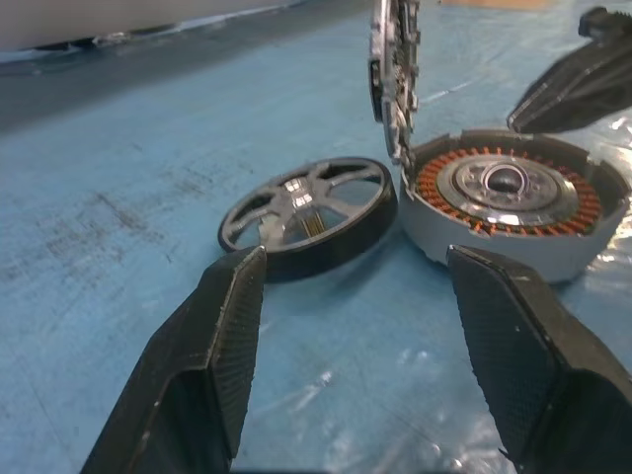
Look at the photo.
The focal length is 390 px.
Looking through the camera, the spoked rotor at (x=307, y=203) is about 7.2 inches away.
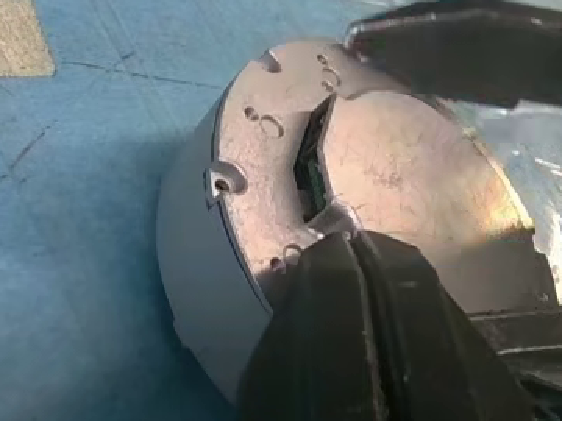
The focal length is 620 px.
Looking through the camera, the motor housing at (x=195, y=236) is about 4.3 inches away.
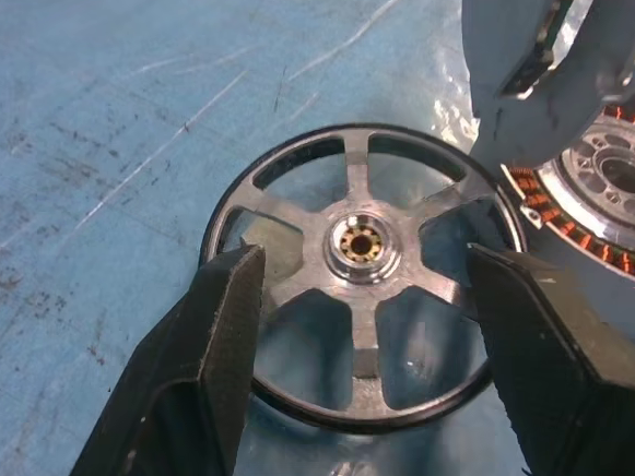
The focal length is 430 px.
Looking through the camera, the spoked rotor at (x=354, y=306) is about 4.4 inches away.
